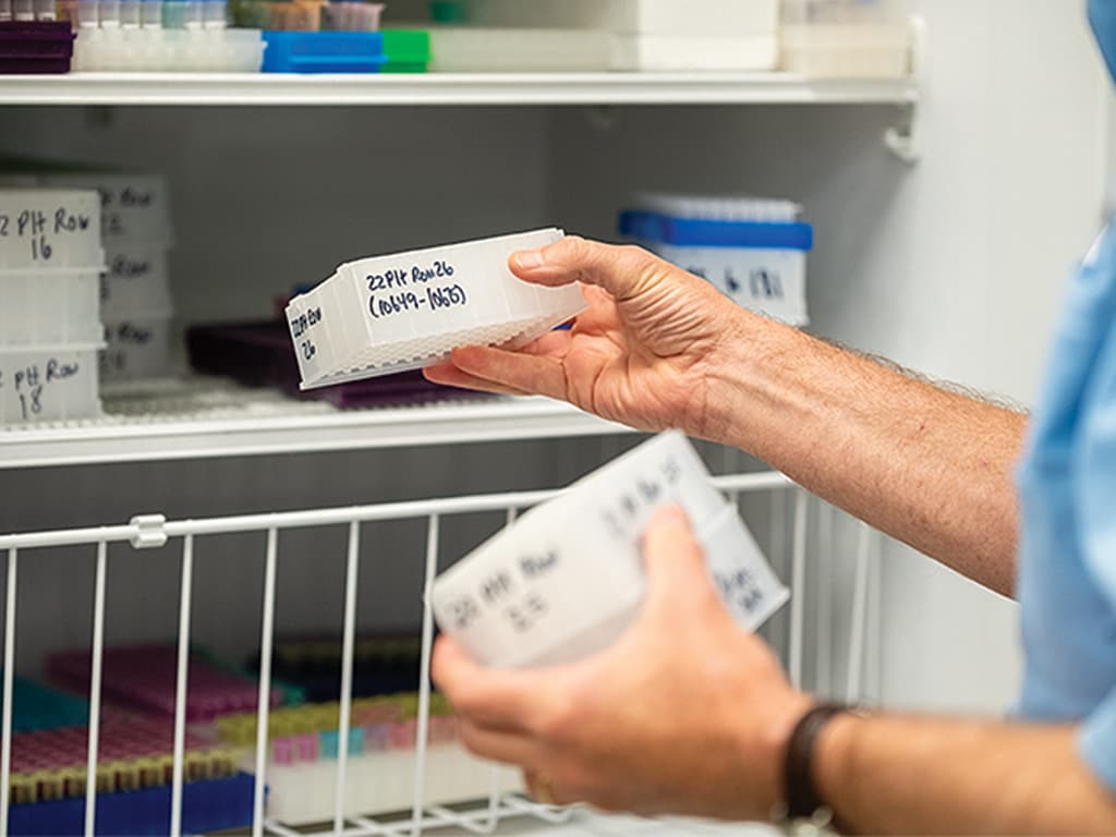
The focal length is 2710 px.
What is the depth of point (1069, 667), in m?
1.09
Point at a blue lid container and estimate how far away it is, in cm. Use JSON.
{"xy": [715, 232], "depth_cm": 166.2}
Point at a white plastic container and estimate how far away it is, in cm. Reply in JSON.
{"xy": [596, 562], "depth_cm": 109.0}
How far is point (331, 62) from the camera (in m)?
1.52
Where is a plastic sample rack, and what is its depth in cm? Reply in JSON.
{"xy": [423, 308], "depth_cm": 137.3}
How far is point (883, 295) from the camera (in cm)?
170.7
